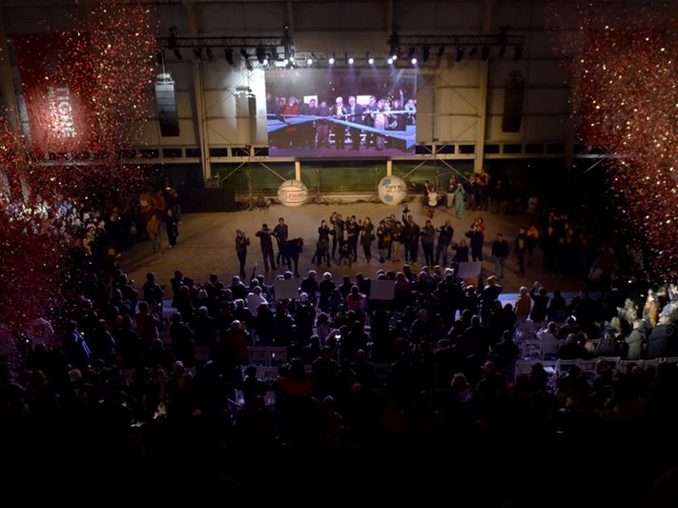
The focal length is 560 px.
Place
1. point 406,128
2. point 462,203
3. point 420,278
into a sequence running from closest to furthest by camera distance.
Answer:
point 420,278 → point 462,203 → point 406,128

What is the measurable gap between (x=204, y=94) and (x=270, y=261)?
10397 mm

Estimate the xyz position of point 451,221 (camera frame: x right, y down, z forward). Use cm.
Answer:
(388, -112, 1927)

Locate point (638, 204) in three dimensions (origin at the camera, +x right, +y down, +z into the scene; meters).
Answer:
(9.06, -1.50, 16.81)

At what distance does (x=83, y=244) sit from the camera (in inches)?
544

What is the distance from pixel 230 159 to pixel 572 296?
14932 millimetres

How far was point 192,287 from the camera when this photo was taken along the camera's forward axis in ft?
35.4

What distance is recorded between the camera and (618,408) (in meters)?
5.66

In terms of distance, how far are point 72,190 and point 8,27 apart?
21.3ft

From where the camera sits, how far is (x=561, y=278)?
1373cm

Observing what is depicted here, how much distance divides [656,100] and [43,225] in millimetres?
19636

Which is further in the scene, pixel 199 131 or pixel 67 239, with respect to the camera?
pixel 199 131

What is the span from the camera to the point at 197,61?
21.6 metres

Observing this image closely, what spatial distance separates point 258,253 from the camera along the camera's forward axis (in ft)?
53.3

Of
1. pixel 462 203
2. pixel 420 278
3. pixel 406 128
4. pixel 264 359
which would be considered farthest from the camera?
pixel 406 128

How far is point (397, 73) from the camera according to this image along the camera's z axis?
21320mm

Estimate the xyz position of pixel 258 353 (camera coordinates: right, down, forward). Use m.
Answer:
(-1.26, 1.56, 8.85)

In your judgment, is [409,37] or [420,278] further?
[409,37]

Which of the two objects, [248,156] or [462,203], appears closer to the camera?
[462,203]

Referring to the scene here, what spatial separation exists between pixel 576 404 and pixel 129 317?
7075 mm

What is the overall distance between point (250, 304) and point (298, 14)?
48.1 ft

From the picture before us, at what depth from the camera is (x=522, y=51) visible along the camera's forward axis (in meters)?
20.6

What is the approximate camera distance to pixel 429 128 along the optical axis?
73.7 feet
